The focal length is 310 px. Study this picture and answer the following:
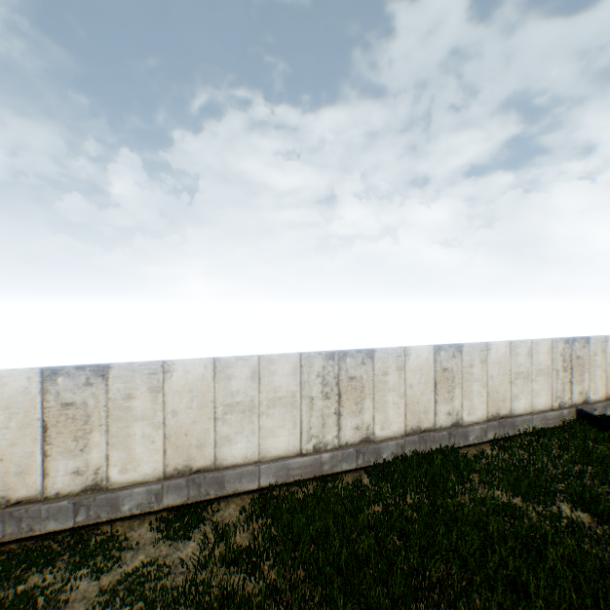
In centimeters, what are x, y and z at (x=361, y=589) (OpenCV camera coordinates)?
(97, 496, 541)

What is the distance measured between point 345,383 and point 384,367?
1.46 metres

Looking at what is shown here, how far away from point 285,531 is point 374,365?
508cm

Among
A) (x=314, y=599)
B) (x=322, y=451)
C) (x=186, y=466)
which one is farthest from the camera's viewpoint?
(x=322, y=451)

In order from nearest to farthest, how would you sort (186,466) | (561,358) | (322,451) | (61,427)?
(61,427)
(186,466)
(322,451)
(561,358)

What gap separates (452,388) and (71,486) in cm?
1136

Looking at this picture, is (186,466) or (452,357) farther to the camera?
(452,357)

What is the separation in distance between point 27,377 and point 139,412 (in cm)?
243

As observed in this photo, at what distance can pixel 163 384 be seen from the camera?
7.76 m

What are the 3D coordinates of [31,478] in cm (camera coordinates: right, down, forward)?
(-603, 387, 682)

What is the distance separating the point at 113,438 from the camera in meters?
7.38

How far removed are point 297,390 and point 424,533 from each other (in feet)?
14.3

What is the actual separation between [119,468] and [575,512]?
11.3 meters

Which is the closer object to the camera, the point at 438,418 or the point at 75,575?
the point at 75,575

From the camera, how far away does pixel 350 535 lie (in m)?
6.52

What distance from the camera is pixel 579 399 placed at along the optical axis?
13602mm

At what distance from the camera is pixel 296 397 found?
9006mm

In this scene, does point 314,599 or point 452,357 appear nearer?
point 314,599

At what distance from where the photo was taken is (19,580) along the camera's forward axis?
5.76m

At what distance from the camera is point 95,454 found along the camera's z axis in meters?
7.24

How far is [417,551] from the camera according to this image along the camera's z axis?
622 centimetres

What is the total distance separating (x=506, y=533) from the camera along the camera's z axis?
21.9ft

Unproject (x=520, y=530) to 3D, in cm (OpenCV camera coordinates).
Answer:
(480, 506, 696)
